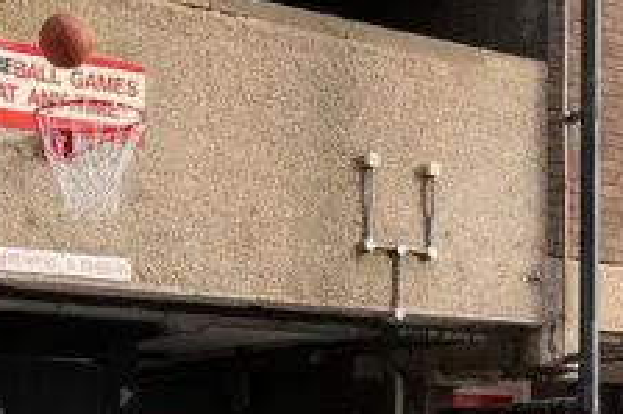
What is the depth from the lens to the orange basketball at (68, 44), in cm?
718.4
